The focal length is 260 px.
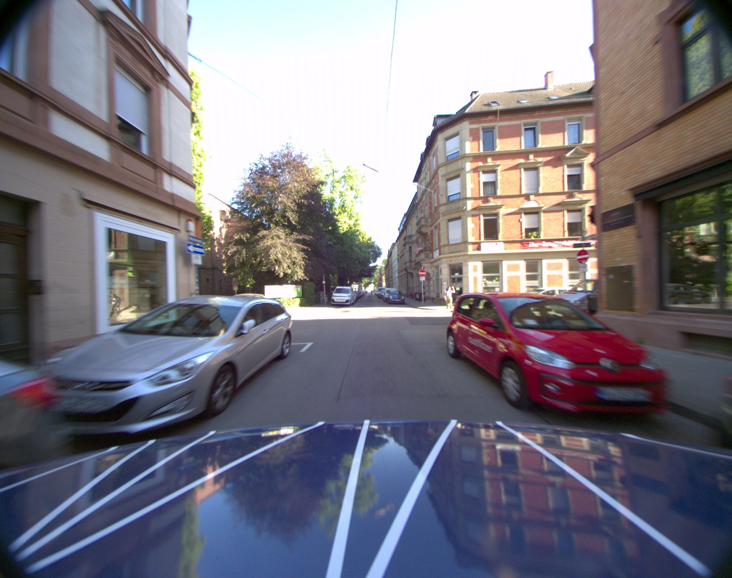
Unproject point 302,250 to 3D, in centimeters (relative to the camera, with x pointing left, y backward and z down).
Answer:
(652, -2562, -416)

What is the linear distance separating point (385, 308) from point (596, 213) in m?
16.0

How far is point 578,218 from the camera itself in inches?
770

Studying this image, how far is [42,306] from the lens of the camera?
450 centimetres

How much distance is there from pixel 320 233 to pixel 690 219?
77.2ft

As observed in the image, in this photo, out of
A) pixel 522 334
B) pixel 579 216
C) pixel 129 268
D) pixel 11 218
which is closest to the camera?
pixel 522 334

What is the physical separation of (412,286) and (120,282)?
33925 mm

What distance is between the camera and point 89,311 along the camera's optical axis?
5201mm

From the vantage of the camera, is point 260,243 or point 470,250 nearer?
point 470,250

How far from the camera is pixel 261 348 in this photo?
4697 millimetres

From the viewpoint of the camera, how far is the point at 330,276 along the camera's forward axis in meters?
28.4

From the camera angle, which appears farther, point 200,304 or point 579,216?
point 579,216

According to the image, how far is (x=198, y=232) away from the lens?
8431 millimetres

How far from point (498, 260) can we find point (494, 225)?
205 inches

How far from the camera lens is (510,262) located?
1997 centimetres

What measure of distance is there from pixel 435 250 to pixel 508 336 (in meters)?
21.8

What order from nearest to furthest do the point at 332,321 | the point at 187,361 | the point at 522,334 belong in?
the point at 187,361, the point at 522,334, the point at 332,321

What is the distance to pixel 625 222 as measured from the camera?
6.16 metres

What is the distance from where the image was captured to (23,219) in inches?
174

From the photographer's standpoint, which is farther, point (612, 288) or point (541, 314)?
point (612, 288)

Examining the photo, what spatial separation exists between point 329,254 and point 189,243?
21.0 m

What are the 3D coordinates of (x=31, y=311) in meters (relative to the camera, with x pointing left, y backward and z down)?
(5.83, -4.46, 0.34)

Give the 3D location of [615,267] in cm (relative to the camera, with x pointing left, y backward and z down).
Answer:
(-620, -642, -61)
